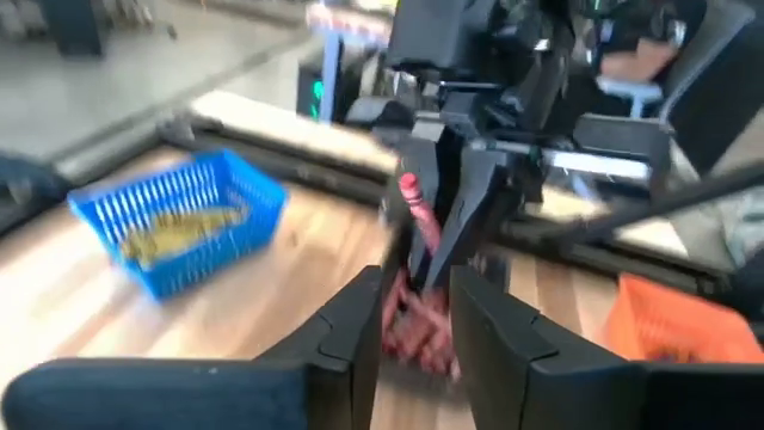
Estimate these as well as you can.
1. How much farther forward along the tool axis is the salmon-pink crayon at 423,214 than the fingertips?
9.3 centimetres.
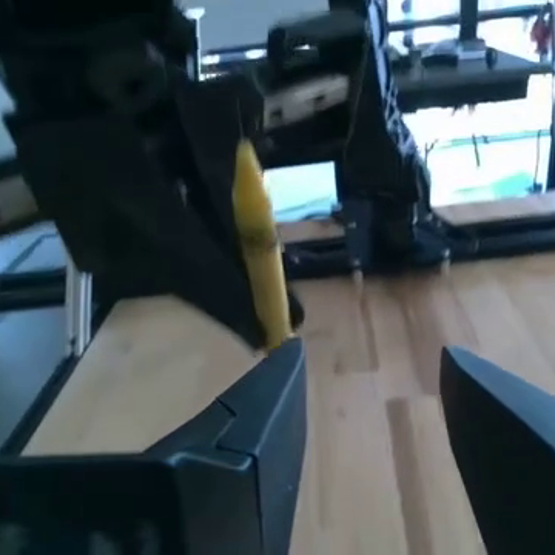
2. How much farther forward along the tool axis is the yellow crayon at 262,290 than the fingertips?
2.3 centimetres.
